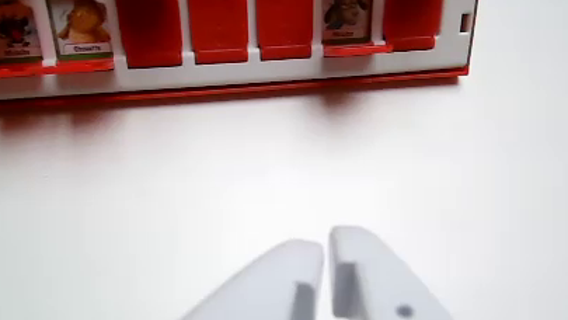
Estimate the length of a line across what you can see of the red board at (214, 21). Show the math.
Real size ≈ 2.6 cm
Opposite edges: (190, 23), (246, 19)
Size in the image = √((246 - 190)² + (23 - 19)²) = 56 px
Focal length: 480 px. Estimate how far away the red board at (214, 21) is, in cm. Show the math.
Depth = focal length × real size / size in the image = 480 × 2.6 / 56 = 22.3 cm
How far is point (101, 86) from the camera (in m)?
0.232
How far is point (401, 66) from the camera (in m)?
0.249
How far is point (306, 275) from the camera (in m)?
0.090
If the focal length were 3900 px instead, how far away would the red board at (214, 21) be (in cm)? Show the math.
Depth = focal length × real size / size in the image = 3900 × 2.6 / 56 = 181.1 cm
